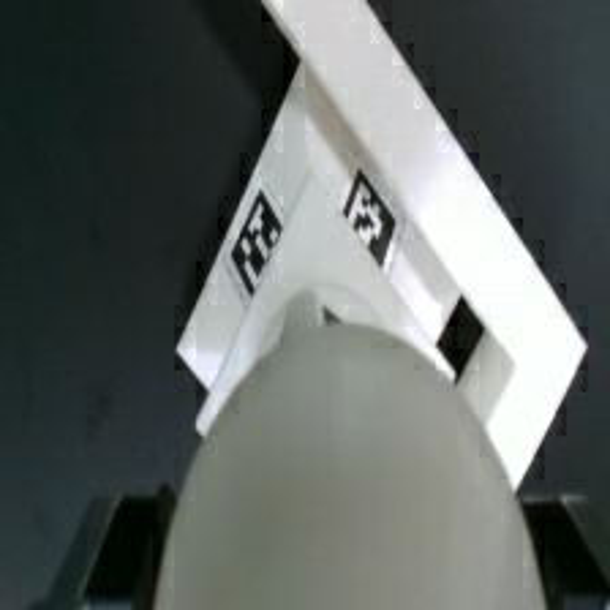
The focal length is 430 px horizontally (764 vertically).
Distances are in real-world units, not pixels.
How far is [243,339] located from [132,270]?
0.09 m

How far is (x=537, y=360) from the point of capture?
165mm

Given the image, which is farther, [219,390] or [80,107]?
[80,107]

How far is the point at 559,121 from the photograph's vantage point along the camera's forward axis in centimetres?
18.2

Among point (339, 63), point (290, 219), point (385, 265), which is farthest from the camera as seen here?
point (385, 265)

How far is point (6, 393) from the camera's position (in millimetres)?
194

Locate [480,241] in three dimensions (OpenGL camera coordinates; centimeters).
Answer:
(6.2, 1.2, -15.7)

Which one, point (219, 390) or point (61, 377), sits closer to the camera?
point (219, 390)

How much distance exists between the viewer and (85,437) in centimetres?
19.7

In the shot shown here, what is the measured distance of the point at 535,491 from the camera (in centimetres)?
20.3

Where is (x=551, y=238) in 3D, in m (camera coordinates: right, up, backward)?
(0.106, 0.015, -0.189)

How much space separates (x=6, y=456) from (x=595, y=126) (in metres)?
0.27

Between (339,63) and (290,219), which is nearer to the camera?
(290,219)

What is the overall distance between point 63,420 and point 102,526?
0.442 feet

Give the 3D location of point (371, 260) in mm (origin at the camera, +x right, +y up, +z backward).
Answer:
(18, 7, -126)

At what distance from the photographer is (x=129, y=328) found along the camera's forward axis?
19.1 cm

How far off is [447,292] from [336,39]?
0.07m

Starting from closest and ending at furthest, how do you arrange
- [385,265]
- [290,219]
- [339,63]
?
[290,219], [339,63], [385,265]

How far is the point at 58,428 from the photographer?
196 millimetres

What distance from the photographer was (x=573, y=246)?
0.19 m

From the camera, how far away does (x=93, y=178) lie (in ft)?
0.60

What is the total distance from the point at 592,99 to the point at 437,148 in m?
0.08
